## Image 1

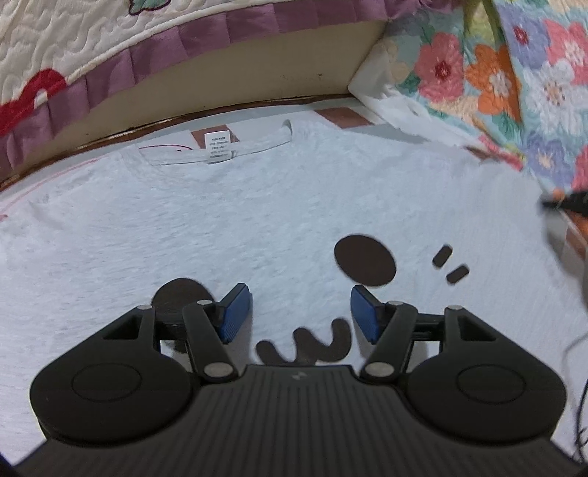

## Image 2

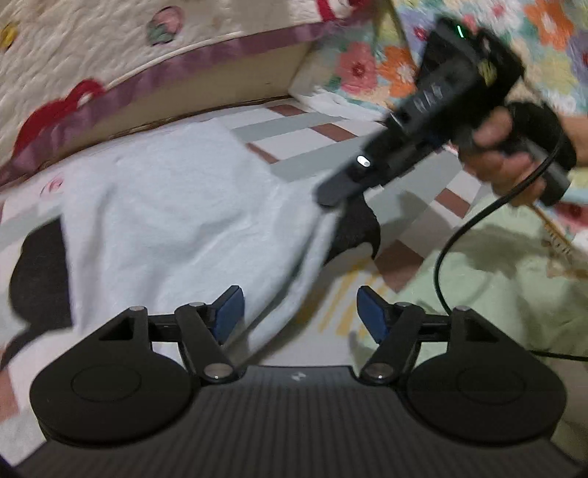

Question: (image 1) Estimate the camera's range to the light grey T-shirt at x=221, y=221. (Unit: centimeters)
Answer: 20.6 cm

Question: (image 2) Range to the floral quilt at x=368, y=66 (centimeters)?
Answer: 68.5 cm

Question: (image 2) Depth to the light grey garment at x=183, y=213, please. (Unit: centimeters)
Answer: 24.3 cm

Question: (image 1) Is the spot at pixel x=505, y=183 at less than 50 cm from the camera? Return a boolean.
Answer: True

